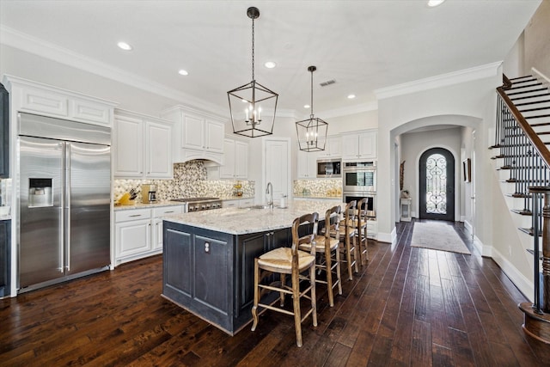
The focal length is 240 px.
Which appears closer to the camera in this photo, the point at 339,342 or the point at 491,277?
the point at 339,342

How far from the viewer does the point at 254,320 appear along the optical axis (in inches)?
82.6

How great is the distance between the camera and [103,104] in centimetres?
346

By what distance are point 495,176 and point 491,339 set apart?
3050mm

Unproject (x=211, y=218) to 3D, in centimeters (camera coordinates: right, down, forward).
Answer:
(-68, 38, 252)

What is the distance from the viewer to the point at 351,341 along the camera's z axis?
196 centimetres

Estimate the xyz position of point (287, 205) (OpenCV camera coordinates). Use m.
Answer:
(0.20, 0.35, 3.73)

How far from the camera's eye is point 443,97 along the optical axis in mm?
4457

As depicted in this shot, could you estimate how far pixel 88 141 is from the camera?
3305mm

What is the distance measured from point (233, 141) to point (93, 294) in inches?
164

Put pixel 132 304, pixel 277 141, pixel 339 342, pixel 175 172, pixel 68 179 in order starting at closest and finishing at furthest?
1. pixel 339 342
2. pixel 132 304
3. pixel 68 179
4. pixel 175 172
5. pixel 277 141

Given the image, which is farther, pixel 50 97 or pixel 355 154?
pixel 355 154

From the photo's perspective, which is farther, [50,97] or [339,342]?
[50,97]

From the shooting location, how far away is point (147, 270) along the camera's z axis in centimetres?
355

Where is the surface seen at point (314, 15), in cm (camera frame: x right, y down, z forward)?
(47, -200, 281)

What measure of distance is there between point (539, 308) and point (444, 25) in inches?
128

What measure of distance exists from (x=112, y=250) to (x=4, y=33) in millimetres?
3175

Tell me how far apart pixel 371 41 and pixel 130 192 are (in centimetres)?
465

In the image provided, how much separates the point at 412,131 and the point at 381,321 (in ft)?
26.6

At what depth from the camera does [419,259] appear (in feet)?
13.2

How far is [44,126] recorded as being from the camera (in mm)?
2938

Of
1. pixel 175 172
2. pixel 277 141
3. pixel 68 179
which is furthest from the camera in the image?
pixel 277 141

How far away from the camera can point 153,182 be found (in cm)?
471
